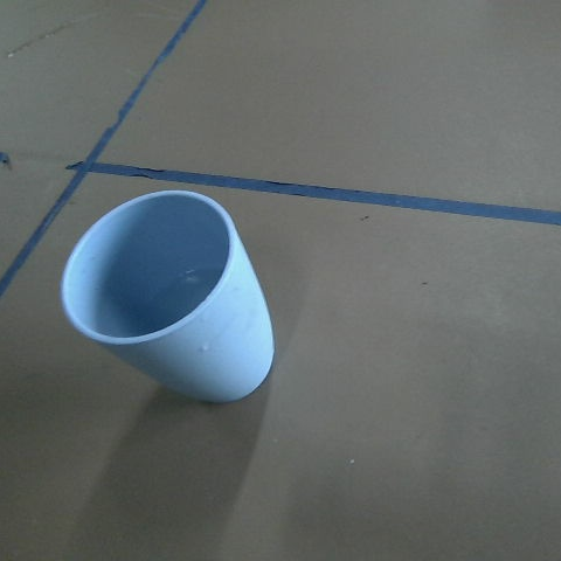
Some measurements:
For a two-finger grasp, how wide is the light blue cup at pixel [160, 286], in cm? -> 7.7 cm.
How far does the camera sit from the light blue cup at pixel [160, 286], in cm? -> 29.3 cm.
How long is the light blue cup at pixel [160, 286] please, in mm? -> 111 mm.
